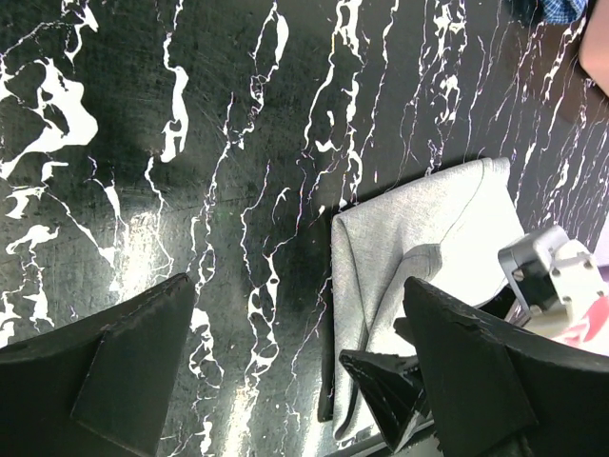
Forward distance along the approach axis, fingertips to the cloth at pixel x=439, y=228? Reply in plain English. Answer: Around 167 millimeters to go.
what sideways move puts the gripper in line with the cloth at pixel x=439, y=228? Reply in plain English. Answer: Just about 137 millimeters to the right.
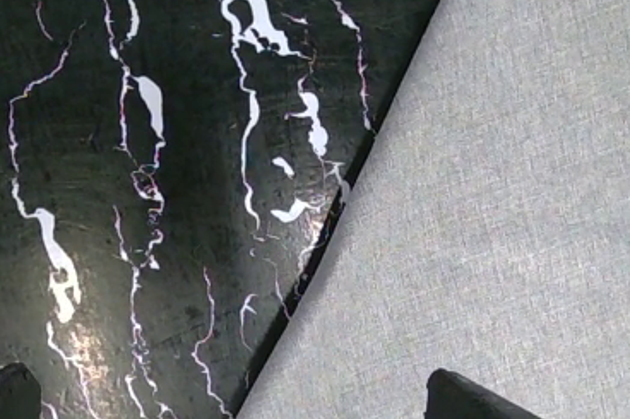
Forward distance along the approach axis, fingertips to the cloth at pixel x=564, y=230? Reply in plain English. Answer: Around 147 millimeters to go.
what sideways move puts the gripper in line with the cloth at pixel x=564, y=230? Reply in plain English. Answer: Just about 152 millimeters to the right.
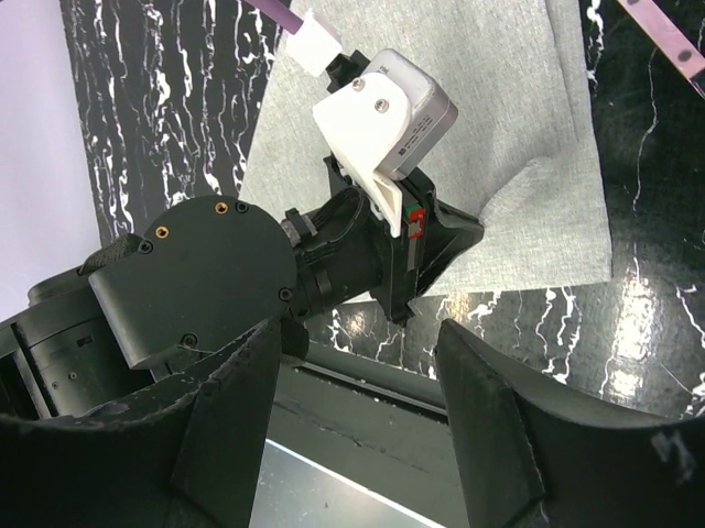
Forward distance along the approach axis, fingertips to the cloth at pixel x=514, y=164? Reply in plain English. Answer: Around 186 millimeters to go.
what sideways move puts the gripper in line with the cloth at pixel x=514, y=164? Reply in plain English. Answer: Just about 121 millimeters to the right.
